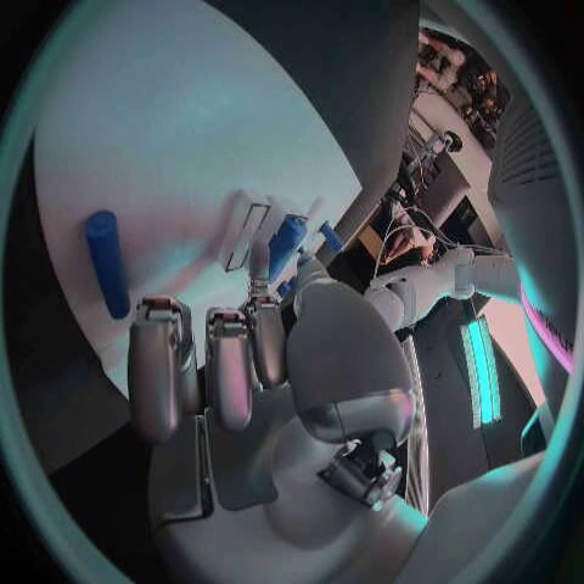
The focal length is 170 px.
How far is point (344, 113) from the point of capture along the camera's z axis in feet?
0.360

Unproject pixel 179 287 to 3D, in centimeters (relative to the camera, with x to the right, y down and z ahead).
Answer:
(-8.7, -0.2, 11.5)

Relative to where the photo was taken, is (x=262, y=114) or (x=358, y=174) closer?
(x=262, y=114)

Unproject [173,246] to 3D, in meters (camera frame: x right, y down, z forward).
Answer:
(-0.073, -0.023, 0.088)

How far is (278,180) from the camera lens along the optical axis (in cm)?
12.0

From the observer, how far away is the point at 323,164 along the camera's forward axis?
145mm

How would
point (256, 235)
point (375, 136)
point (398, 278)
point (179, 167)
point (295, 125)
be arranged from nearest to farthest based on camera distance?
point (179, 167) < point (295, 125) < point (256, 235) < point (375, 136) < point (398, 278)

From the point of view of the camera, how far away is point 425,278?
33.3 centimetres

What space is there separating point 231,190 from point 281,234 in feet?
0.183

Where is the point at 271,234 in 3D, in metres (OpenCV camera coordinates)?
(-0.013, -0.039, 0.137)

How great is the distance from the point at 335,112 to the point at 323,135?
0.020 meters

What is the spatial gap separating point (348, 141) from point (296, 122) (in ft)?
0.305

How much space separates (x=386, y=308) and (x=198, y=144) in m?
0.356

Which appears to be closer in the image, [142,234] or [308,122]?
[142,234]

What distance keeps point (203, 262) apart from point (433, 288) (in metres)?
0.493

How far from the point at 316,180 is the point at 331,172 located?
27mm

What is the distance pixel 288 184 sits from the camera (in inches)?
5.19

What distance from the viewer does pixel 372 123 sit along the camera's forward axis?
0.148 m

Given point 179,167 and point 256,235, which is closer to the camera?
point 179,167

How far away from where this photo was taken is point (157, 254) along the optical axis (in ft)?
0.267

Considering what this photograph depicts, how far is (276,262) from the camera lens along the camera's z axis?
0.155 meters

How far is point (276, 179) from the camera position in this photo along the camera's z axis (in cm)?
11.8

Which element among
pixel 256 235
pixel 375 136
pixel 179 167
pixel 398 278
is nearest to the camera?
pixel 179 167
